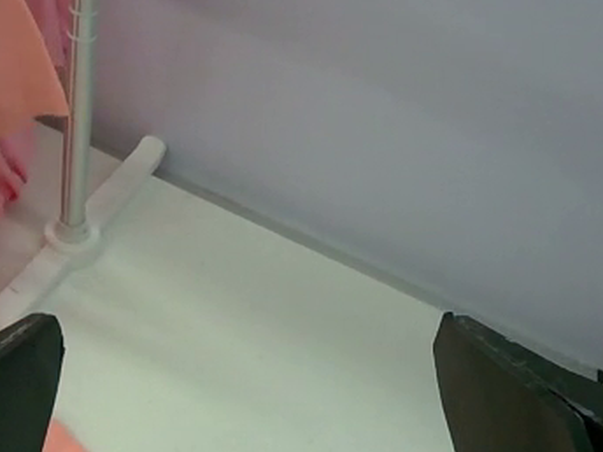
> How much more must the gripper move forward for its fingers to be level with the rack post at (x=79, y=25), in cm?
38.2 cm
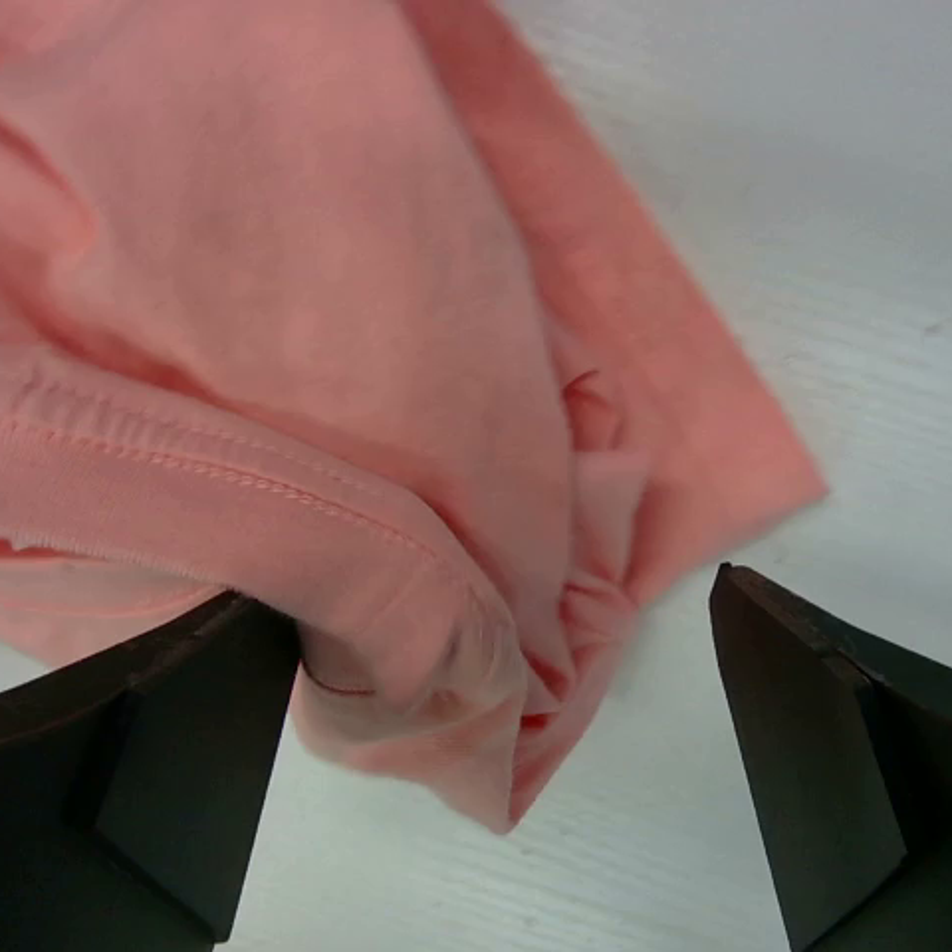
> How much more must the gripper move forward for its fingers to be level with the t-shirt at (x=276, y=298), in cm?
3.2 cm
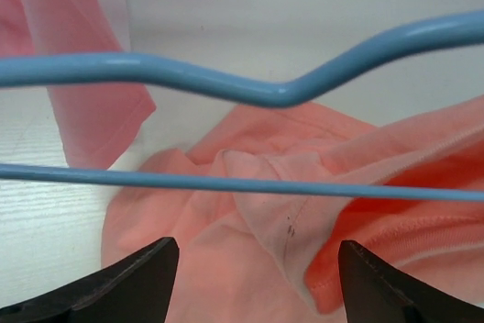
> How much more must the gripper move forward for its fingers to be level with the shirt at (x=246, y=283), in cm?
4.4 cm
